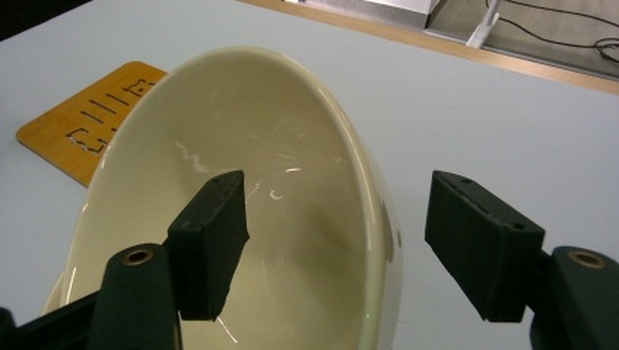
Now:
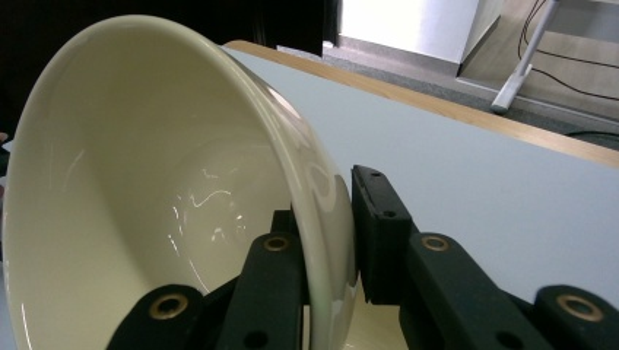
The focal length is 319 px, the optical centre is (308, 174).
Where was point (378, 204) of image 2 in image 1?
on the gripper
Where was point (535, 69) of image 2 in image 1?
[501, 18]
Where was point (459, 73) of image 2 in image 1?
[427, 25]
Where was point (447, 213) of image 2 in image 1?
[390, 130]
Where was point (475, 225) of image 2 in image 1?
[418, 139]
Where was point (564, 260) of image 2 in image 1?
[504, 166]
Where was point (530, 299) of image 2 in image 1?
hidden
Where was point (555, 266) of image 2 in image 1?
[495, 172]
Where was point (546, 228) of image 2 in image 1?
[489, 138]
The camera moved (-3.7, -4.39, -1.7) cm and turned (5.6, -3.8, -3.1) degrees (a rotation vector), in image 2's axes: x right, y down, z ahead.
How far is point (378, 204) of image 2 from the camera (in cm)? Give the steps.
Same point in image 1: it moves with the camera, so can't triangulate
Estimated depth ≈ 7.9 cm
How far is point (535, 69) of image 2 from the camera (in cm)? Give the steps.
Same point in image 1: (501, 18)
Lens distortion: small
Corrected for the turn = (501, 18) rotated by (-5.6, 3.8, 3.1) degrees = (530, 60)
Disparity in y = 60 - 69 = -9 px, too small to triangulate
Estimated depth ≈ 183.6 cm
